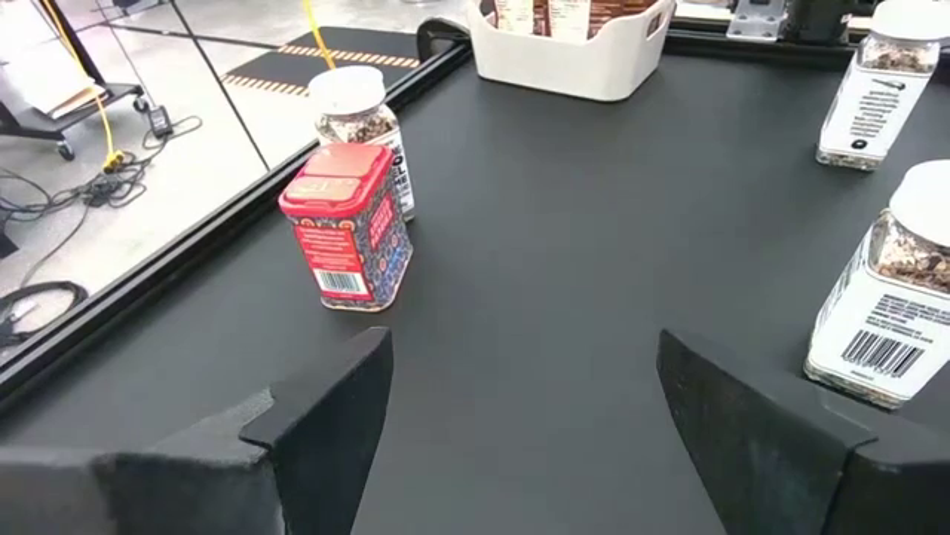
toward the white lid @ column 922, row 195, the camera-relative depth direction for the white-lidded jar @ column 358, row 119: closer
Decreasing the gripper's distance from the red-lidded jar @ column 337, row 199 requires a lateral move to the left.
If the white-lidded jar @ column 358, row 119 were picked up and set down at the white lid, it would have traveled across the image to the right.
